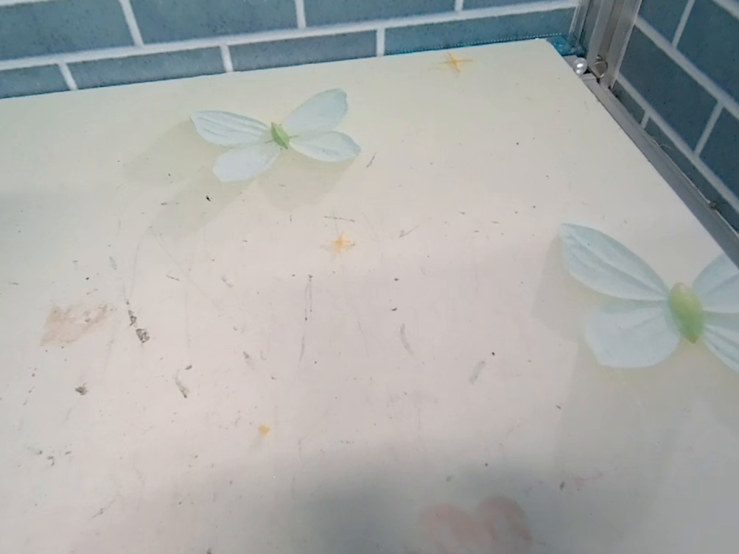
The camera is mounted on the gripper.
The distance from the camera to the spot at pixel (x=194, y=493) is 17.2 centimetres.
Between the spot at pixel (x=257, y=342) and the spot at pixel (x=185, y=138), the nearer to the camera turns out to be the spot at pixel (x=257, y=342).
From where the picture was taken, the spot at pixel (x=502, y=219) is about 27.0 centimetres away.
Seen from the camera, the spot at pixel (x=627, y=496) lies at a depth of 17.1 centimetres.
